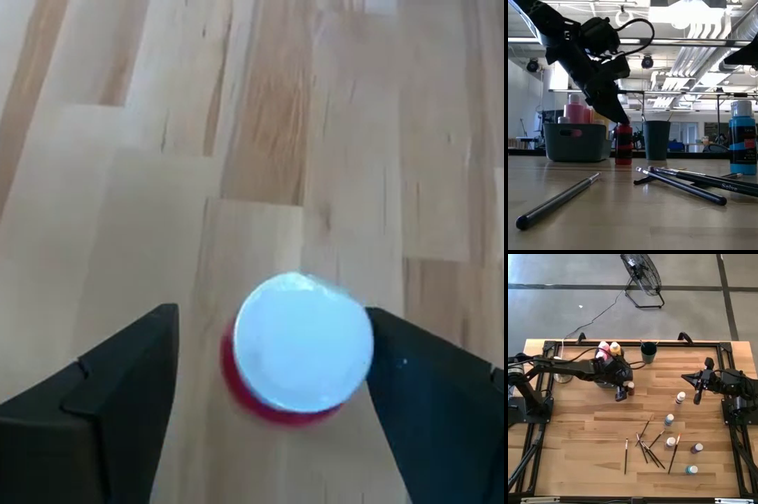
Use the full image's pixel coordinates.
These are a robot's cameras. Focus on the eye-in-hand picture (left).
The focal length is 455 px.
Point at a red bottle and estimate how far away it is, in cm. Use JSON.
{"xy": [297, 349], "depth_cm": 8.7}
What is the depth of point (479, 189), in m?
0.208
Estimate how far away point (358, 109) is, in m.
0.223
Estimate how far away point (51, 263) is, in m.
0.196
